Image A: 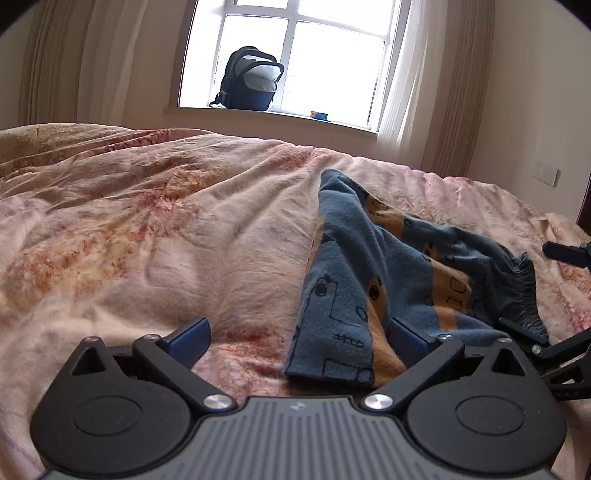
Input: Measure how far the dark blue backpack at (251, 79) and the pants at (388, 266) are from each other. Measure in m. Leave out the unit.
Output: 1.565
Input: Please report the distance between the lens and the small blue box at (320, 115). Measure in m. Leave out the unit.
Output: 1.604
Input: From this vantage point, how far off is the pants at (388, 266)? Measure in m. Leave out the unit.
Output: 0.197
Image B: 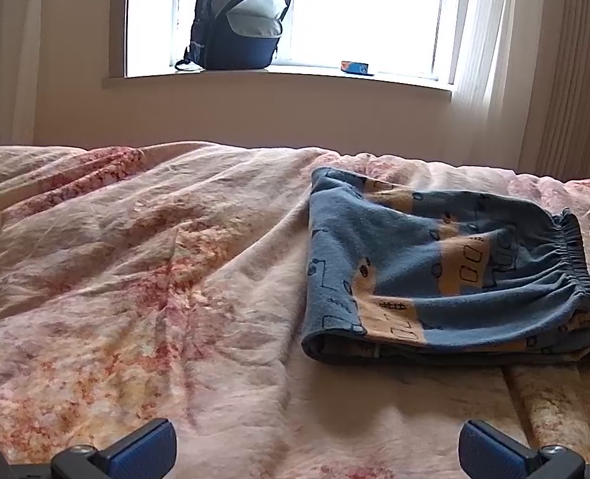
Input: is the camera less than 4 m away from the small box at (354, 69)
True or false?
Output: True.
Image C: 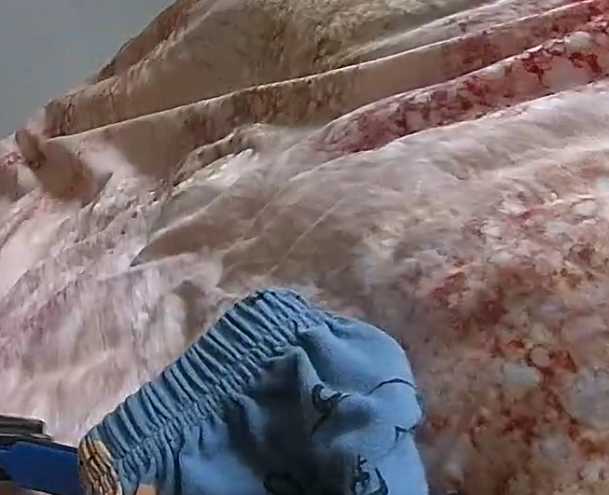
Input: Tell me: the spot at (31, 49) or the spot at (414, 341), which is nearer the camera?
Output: spot at (414, 341)
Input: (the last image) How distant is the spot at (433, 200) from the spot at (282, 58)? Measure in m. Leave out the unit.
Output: 0.234
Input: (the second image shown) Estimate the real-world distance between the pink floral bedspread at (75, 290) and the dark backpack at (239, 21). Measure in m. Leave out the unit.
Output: 1.468
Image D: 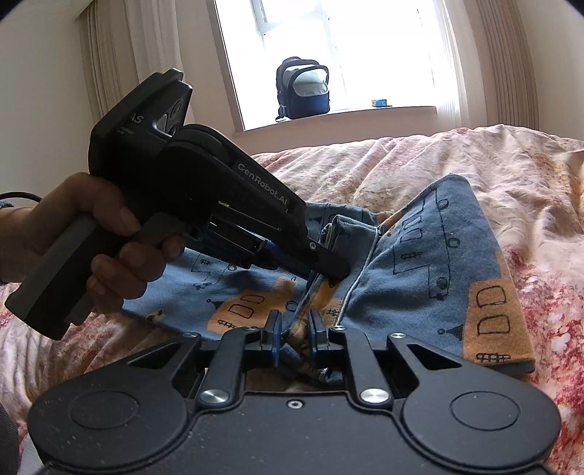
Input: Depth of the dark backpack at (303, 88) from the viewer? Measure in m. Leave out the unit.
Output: 1.439
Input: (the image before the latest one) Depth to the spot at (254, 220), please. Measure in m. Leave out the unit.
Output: 0.316
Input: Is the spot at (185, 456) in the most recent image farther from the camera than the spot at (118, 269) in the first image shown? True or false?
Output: False.
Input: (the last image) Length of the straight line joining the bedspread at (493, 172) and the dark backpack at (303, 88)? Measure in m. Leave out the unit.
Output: 1.514
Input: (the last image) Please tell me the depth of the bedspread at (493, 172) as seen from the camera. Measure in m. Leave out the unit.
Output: 0.260
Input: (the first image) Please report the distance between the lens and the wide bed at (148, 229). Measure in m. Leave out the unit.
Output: 0.185
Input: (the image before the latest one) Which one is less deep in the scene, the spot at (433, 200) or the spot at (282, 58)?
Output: spot at (433, 200)
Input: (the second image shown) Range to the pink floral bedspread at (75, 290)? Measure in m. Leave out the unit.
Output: 0.270
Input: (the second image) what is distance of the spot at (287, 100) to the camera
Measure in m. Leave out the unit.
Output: 1.547
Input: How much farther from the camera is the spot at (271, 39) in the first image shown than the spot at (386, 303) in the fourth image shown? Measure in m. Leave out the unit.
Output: 1.434
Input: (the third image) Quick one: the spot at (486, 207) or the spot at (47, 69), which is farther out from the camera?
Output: spot at (47, 69)
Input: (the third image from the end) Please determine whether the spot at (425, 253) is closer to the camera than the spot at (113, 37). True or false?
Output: True.
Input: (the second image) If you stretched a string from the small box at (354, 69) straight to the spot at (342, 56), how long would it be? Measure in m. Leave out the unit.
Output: 0.305
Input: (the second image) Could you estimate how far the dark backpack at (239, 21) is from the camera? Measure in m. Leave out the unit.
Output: 1.475
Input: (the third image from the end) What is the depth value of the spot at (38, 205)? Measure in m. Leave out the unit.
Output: 0.333
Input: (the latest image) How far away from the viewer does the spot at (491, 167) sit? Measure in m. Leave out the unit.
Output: 0.270
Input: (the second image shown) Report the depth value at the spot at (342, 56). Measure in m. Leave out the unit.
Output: 1.916
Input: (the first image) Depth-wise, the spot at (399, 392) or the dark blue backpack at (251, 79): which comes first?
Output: spot at (399, 392)
